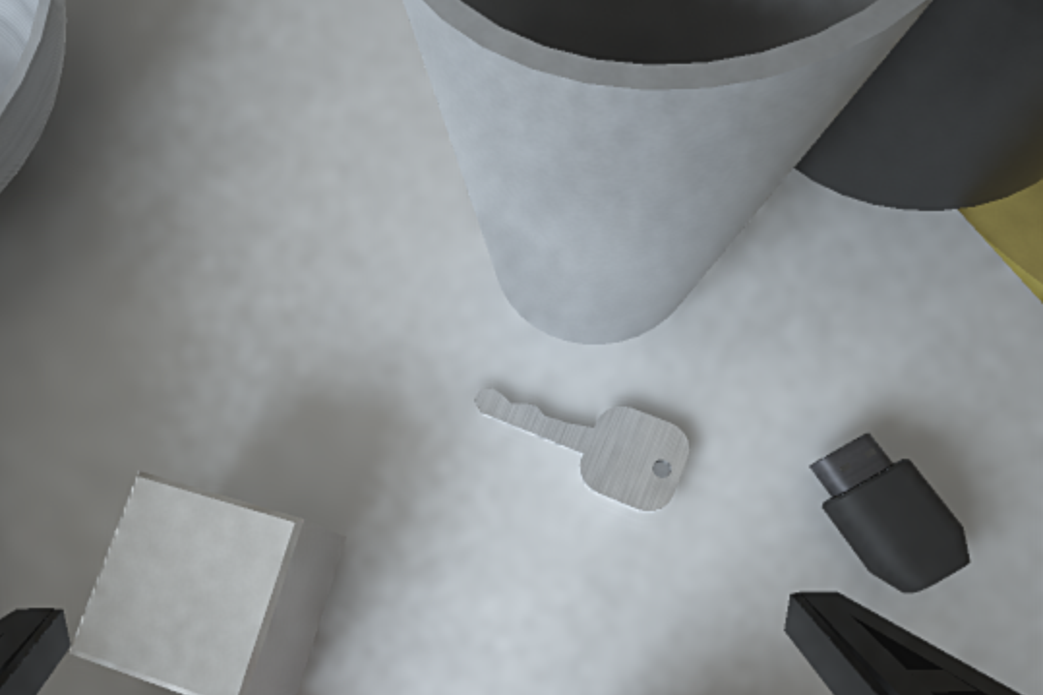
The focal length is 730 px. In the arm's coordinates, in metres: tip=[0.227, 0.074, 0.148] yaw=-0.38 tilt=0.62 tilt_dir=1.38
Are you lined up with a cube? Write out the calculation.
Cube: at (209, 595)
Where the gripper would land, going straight down: (474, 616)
Offset right in the picture ≈ -0.044 m
Offset up in the picture ≈ 0.004 m
Picture right, in the arm's axes = (cos(yaw), sin(yaw)) = (cos(-0.38), sin(-0.38)) = (0.929, -0.371)
Picture up, in the arm's axes = (-sin(yaw), cos(yaw)) = (0.371, 0.929)
Move = offset right · picture right + offset up · picture up = -0.044 · (0.929, -0.371) + 0.004 · (0.371, 0.929) = (-0.039, 0.020) m
New position = tip + move = (0.227, 0.074) + (-0.039, 0.020) = (0.188, 0.094) m
Distance to move = √((-0.039)² + 0.020²) = 0.044 m
Lined up (within 0.02 m)? 0.044 ≥ 0.02, so no
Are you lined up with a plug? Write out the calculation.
Plug: at (891, 515)
Where the gripper would land, going straight down: (474, 616)
Offset right in the picture ≈ 0.081 m
Offset up in the picture ≈ 0.017 m
Picture right, in the arm's axes = (cos(yaw), sin(yaw)) = (cos(-0.38), sin(-0.38)) = (0.929, -0.371)
Picture up, in the arm's axes = (-sin(yaw), cos(yaw)) = (0.371, 0.929)
Move = offset right · picture right + offset up · picture up = 0.081 · (0.929, -0.371) + 0.017 · (0.371, 0.929) = (0.082, -0.014) m
New position = tip + move = (0.227, 0.074) + (0.082, -0.014) = (0.309, 0.060) m
Distance to move = √(0.082² + (-0.014)²) = 0.083 m
Lined up (within 0.02 m)? 0.083 ≥ 0.02, so no
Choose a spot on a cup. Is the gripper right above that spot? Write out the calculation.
Cup: at (641, 142)
Where the gripper would land, going straight down: (474, 616)
Offset right in the picture ≈ 0.027 m
Offset up in the picture ≈ 0.051 m
Picture right, in the arm's axes = (cos(yaw), sin(yaw)) = (cos(-0.38), sin(-0.38)) = (0.929, -0.371)
Picture up, in the arm's axes = (-sin(yaw), cos(yaw)) = (0.371, 0.929)
Move = offset right · picture right + offset up · picture up = 0.027 · (0.929, -0.371) + 0.051 · (0.371, 0.929) = (0.044, 0.037) m
New position = tip + move = (0.227, 0.074) + (0.044, 0.037) = (0.271, 0.111) m
Distance to move = √(0.044² + 0.037²) = 0.057 m
Lined up (within 0.02 m)? 0.057 ≥ 0.02, so no
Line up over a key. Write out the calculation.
Key: at (606, 450)
Where the gripper would land, going straight down: (474, 616)
Offset right in the picture ≈ 0.031 m
Offset up in the picture ≈ 0.034 m
Picture right, in the arm's axes = (cos(yaw), sin(yaw)) = (cos(-0.38), sin(-0.38)) = (0.929, -0.371)
Picture up, in the arm's axes = (-sin(yaw), cos(yaw)) = (0.371, 0.929)
Move = offset right · picture right + offset up · picture up = 0.031 · (0.929, -0.371) + 0.034 · (0.371, 0.929) = (0.041, 0.020) m
New position = tip + move = (0.227, 0.074) + (0.041, 0.020) = (0.268, 0.094) m
Distance to move = √(0.041² + 0.020²) = 0.046 m
Already lined up (within 0.02 m)? 0.046 ≥ 0.02, so no
